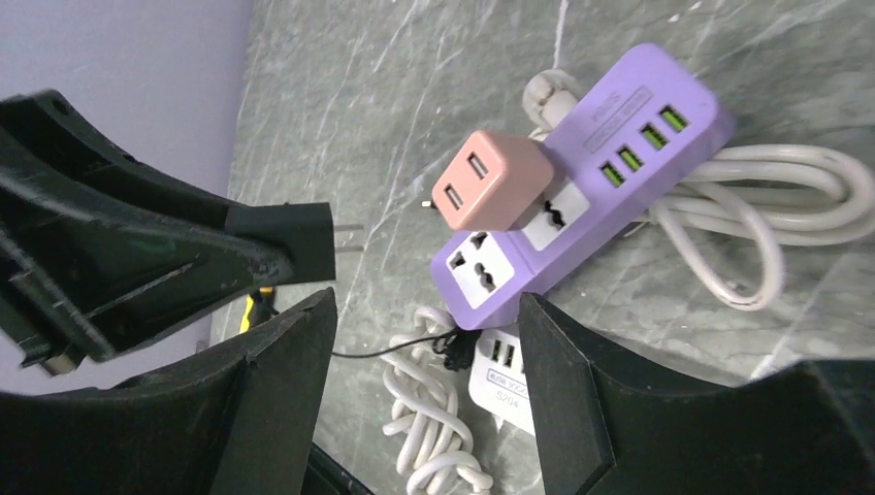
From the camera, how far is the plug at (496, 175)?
0.172 metres.
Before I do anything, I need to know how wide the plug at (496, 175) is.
0.049 metres.
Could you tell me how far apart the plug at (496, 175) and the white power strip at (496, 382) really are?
0.140 metres.
